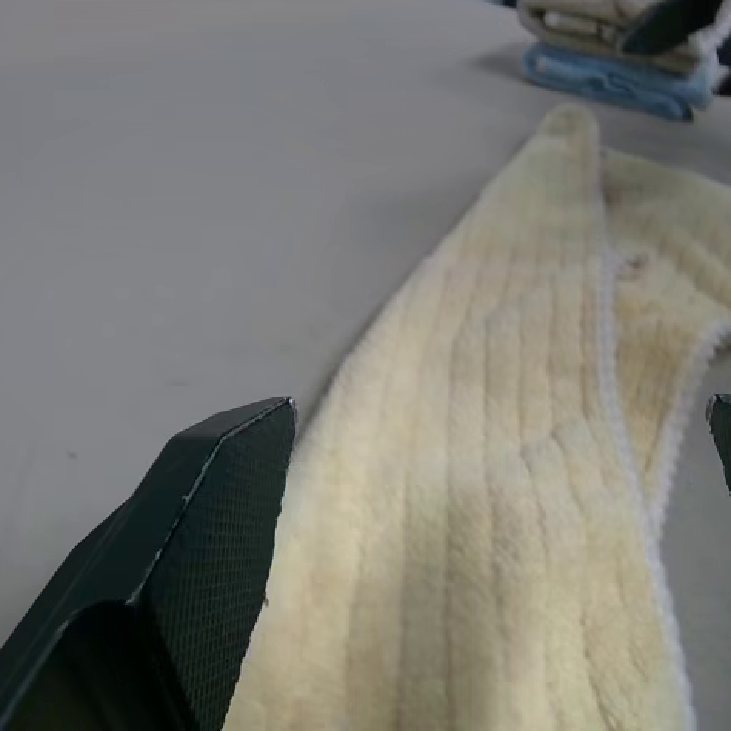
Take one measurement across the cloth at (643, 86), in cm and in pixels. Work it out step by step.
Physical size ≈ 16.4 cm
Opposite edges: (523, 69), (712, 96)
Apparent size = √((712 - 523)² + (96 - 69)²) = 191 px
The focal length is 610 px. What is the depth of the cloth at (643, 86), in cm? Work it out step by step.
Depth = focal length · physical size / apparent size = 610 · 16.4 / 191 = 52.4 cm
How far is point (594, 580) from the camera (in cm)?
16.9
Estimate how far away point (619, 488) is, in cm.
19.4
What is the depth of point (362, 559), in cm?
16.1
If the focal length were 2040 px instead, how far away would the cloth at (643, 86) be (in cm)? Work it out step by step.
Depth = focal length · physical size / apparent size = 2040 · 16.4 / 191 = 175.2 cm
